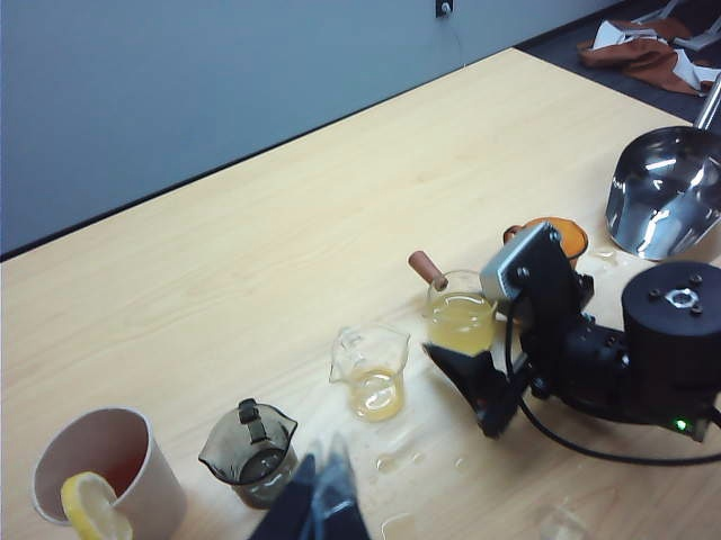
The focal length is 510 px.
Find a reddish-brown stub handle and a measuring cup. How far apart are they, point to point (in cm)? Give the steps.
Reddish-brown stub handle: at (419, 261), depth ≈ 48.5 cm
Measuring cup: at (368, 353), depth ≈ 47.1 cm
Gap in the image plane ≈ 9.8 cm
Depth gap = 48.5 - 47.1 = 1.4 cm
Total distance = sqrt(gap in the image plane^2 + depth gap^2) = sqrt(9.8^2 + 1.4^2) = 9.9 cm
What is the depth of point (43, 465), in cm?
32.5
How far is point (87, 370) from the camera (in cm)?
48.6
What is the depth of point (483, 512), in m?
0.37
